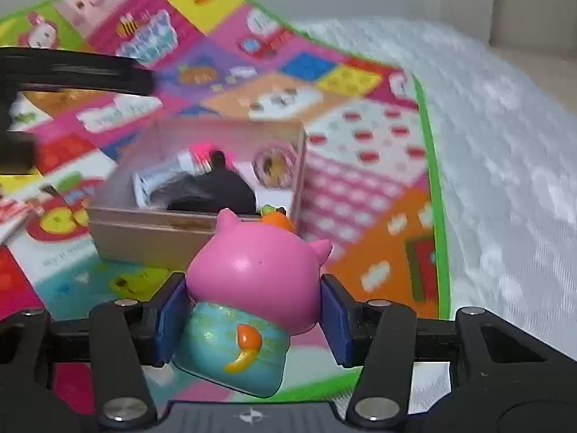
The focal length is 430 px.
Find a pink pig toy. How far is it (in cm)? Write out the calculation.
Location: (252, 279)
Edge pixels: (186, 282), (314, 325)
Span in pixels = sqrt((314 - 186)^2 + (325 - 282)^2) = 135 px
Real span: about 4.1 cm
Distance = focal length * real span / span in pixels = 430 * 4.1 / 135 = 13.1 cm
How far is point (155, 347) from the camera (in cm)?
9.3
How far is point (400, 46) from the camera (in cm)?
96.8
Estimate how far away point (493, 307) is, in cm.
33.1
